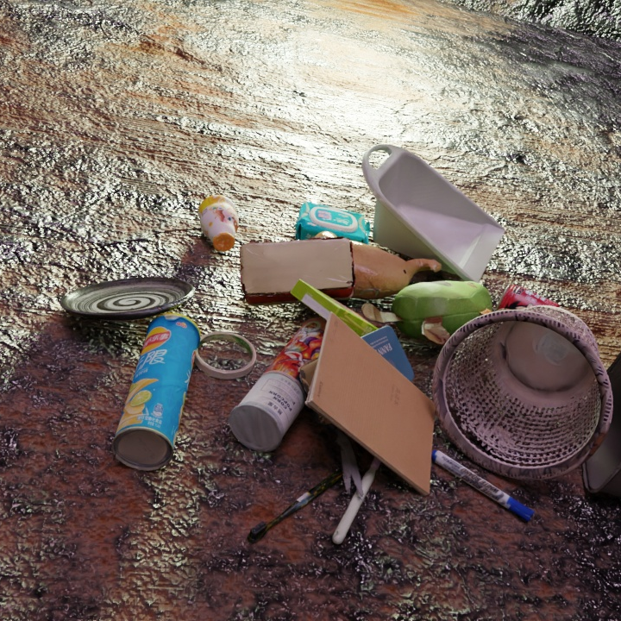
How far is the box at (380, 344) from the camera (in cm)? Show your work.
Edges: (298, 371), (410, 362)
Actual size across the line of sight ≈ 14.7 cm
Size in the image = √((410 - 298)² + (371 - 362)²) = 112 px
Focal length ≈ 790 px
Depth = focal length × actual size / size in the image = 790 × 14.7 / 112 = 103.7 cm
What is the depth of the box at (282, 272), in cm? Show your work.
Edges: (240, 274), (353, 267)
Actual size across the line of sight ≈ 16.7 cm
Size in the image = √((353 - 240)² + (274 - 267)²) = 113 px
Depth = focal length × actual size / size in the image = 790 × 16.7 / 113 = 116.8 cm
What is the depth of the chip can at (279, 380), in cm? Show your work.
Edges: (323, 322), (232, 433)
Actual size across the line of sight ≈ 18.9 cm
Size in the image = √((323 - 232)² + (433 - 322)²) = 144 px
Depth = focal length × actual size / size in the image = 790 × 18.9 / 144 = 103.7 cm
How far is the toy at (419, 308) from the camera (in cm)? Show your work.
Edges: (362, 314), (492, 304)
Actual size across the line of sight ≈ 20.0 cm
Size in the image = √((492 - 362)² + (314 - 304)²) = 130 px
Depth = focal length × actual size / size in the image = 790 × 20.0 / 130 = 121.5 cm
